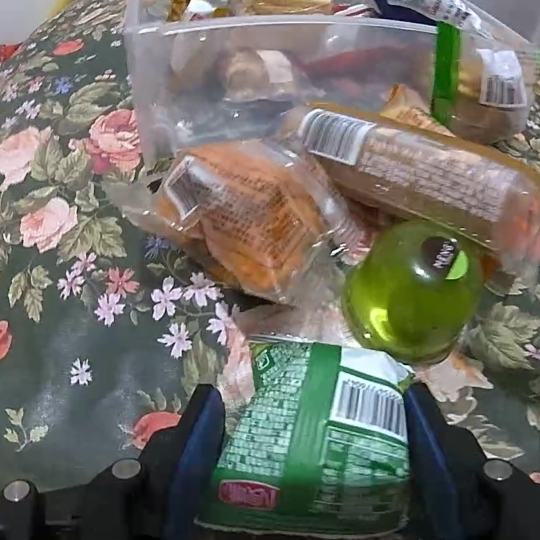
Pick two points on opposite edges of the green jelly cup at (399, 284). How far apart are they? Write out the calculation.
Actual size: about 4.3 cm
Edge pixels: (359, 265), (471, 319)
Size in pixels = sqrt((471 - 359)^2 + (319 - 265)^2) = 124 px
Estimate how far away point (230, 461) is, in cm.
9.5
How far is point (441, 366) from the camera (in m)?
0.143
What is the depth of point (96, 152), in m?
0.191
